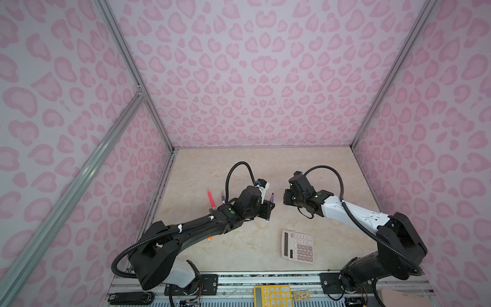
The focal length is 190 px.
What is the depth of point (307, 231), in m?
0.889
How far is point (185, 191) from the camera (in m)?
1.032
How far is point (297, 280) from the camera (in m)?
0.766
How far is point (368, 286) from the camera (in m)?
0.740
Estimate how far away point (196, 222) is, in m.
0.520
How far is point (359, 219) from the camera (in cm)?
50.6
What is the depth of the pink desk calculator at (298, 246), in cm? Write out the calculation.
Actual size ≈ 11.6 cm
Edge pixels: (295, 260), (300, 232)
Size in the image = √((300 − 295)² + (260 − 232)²) = 28 px
Distance from the camera = focal length × actual size ÷ size in the image = 190 × 11.6 ÷ 28 = 78.7 cm
